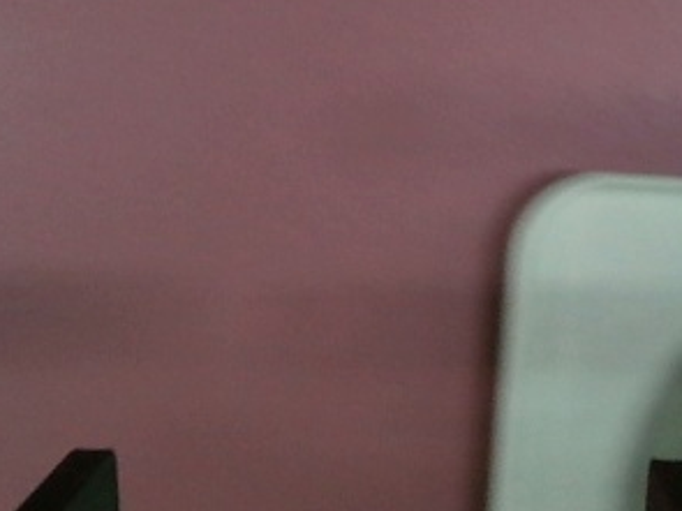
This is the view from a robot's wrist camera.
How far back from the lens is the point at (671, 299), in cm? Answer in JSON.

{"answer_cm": 35.6}

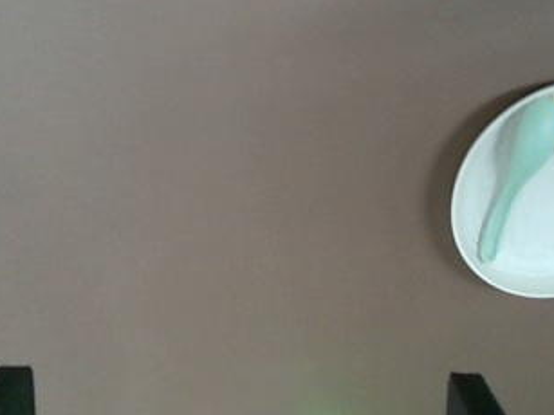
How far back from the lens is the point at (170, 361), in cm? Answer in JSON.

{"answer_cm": 63.7}

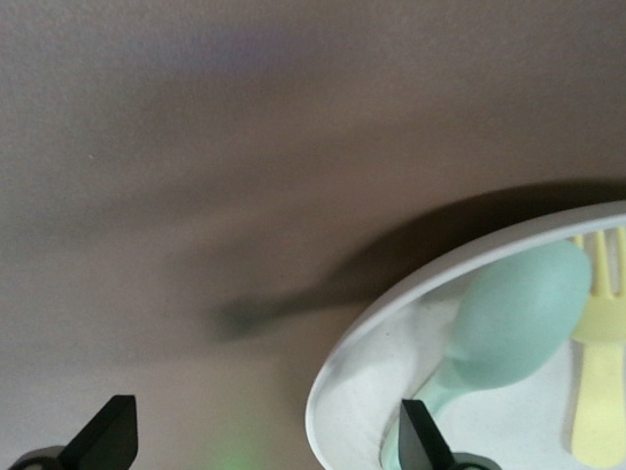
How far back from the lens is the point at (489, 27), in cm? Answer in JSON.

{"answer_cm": 11.0}

